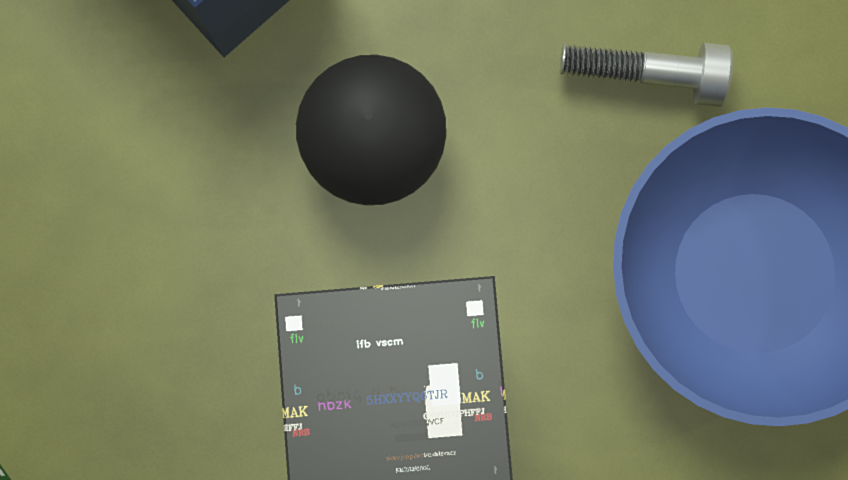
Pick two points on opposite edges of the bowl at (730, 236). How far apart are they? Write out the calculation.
Actual span ≈ 10.7 cm
Edge pixels: (730, 113), (730, 418)
Span in pixels = 418 − 113 = 305 px
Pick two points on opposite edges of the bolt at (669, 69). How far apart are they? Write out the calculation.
Actual span ≈ 6.2 cm
Edge pixels: (561, 58), (731, 76)
Span in pixels = √((731 − 561)² + (76 − 58)²) = 171 px
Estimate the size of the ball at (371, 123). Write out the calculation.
Actual span ≈ 5.2 cm
Edge pixels: (371, 55), (371, 204)
Span in pixels = 204 − 55 = 149 px
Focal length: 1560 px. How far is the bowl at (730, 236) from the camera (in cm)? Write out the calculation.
Distance from the camera = focal length × actual span / span in pixels = 1560 × 10.7 / 305 = 54.7 cm
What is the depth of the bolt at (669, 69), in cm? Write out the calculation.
Distance from the camera = focal length × actual span / span in pixels = 1560 × 6.2 / 171 = 56.6 cm
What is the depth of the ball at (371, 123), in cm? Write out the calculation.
Distance from the camera = focal length × actual span / span in pixels = 1560 × 5.2 / 149 = 54.4 cm
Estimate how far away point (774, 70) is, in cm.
58.6
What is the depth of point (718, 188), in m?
0.574
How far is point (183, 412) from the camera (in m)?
0.573
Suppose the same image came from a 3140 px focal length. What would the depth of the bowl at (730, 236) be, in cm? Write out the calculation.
Distance from the camera = focal length × actual span / span in pixels = 3140 × 10.7 / 305 = 110.2 cm
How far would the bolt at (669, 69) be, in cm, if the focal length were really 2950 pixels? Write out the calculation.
Distance from the camera = focal length × actual span / span in pixels = 2950 × 6.2 / 171 = 107.0 cm
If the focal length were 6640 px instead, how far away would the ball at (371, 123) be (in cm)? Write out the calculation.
Distance from the camera = focal length × actual span / span in pixels = 6640 × 5.2 / 149 = 231.7 cm
